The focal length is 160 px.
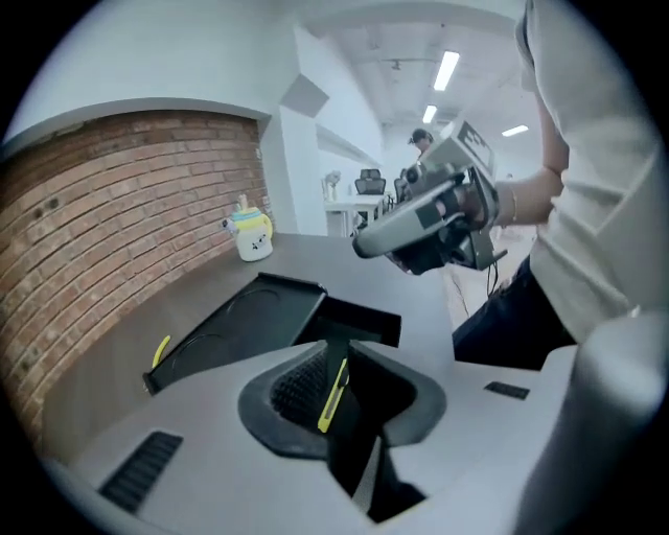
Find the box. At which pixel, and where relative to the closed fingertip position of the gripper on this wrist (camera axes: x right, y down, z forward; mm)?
[235,328], offset (-136, 28, 65)

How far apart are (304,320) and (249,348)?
7.3 centimetres

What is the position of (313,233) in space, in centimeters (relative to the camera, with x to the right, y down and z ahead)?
(-17.2, -24.9, 119.4)

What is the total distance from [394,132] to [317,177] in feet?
14.28

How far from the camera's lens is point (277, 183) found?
0.89 meters

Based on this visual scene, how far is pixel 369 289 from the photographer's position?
33.7 centimetres

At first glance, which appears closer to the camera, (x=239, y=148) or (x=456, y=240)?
(x=456, y=240)

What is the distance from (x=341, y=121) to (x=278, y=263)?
1.93 meters

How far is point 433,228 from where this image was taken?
0.12 meters

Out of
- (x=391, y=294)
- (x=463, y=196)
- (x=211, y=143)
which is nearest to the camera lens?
(x=463, y=196)

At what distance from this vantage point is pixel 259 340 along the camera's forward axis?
163 mm

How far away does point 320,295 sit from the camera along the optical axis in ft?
0.74

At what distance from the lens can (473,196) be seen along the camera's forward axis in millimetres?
114

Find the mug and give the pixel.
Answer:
[249, 235]

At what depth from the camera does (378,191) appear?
236.0 cm

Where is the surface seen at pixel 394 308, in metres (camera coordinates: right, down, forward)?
(0.112, 0.082, 0.283)

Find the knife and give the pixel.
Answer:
[332,392]

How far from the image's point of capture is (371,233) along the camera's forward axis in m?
0.12

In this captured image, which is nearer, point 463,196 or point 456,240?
point 463,196

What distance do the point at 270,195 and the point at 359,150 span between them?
6.495 feet
